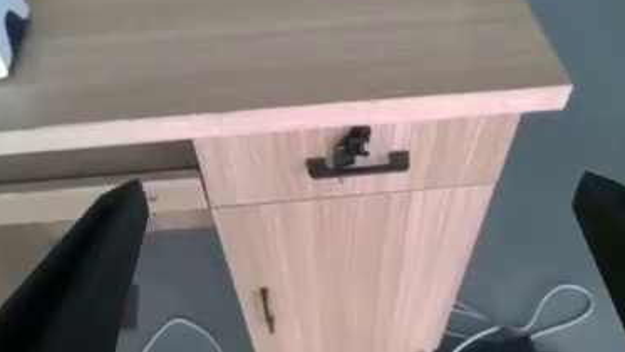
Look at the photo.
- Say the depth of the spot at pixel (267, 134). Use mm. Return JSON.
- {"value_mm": 533}
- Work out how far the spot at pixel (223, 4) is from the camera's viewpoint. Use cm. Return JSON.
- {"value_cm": 61}
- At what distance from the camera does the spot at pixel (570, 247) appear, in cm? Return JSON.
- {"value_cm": 125}
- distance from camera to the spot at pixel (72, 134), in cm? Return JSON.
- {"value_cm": 50}
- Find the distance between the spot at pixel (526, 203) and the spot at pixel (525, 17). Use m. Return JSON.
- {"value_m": 0.83}
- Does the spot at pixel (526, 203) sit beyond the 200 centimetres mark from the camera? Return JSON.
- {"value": false}
